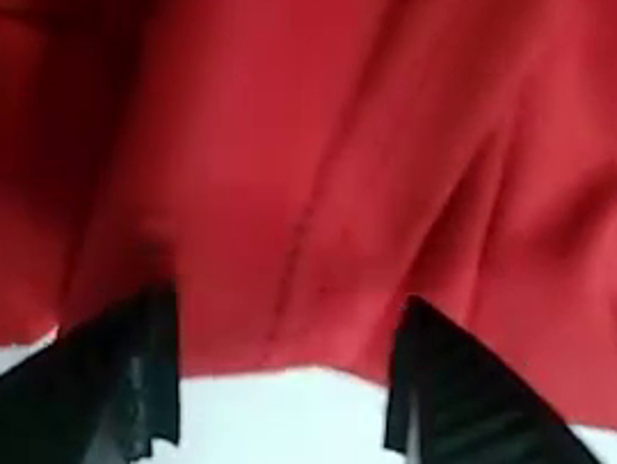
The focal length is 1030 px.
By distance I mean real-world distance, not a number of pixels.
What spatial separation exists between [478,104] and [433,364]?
41mm

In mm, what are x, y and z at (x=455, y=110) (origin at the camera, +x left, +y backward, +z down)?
(-20, -143, -17)

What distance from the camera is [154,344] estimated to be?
0.414 feet

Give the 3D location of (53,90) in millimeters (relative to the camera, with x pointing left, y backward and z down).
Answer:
(35, -139, -19)

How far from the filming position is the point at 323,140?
14.4cm

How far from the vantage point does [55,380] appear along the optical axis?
0.113 m

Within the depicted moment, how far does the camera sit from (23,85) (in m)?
0.138

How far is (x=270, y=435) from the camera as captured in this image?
0.176 metres

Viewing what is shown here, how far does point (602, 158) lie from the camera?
0.156 meters

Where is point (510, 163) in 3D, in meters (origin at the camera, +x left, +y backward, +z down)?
(-0.030, -0.154, -0.010)

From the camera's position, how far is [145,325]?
12.7 cm

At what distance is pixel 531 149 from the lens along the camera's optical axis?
153mm

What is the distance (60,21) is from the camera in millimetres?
137
